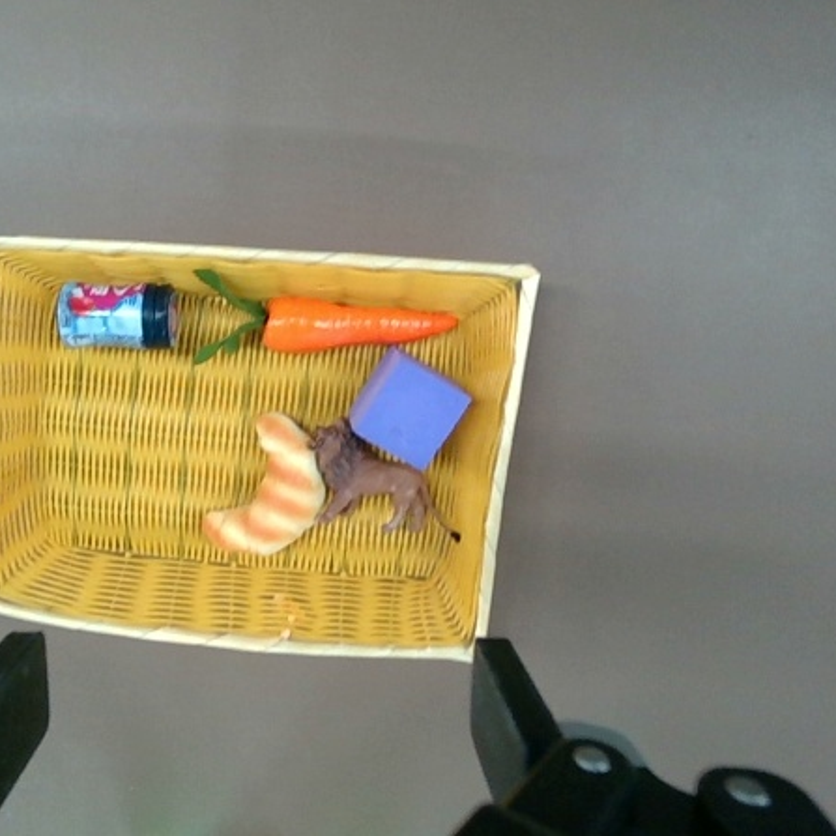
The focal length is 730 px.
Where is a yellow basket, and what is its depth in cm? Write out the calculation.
Position in the image: (105, 451)
Endpoints: (231, 645), (253, 249)
Size in pixels = √((253 − 231)² + (645 − 249)²) = 397 px
True size ≈ 28.7 cm
Distance = focal length × true size / size in pixels = 730 × 28.7 / 397 = 52.8 cm
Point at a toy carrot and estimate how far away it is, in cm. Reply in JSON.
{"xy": [300, 322], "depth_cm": 51.9}
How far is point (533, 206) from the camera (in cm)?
53.4
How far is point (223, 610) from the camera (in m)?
0.558
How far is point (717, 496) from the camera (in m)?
0.564
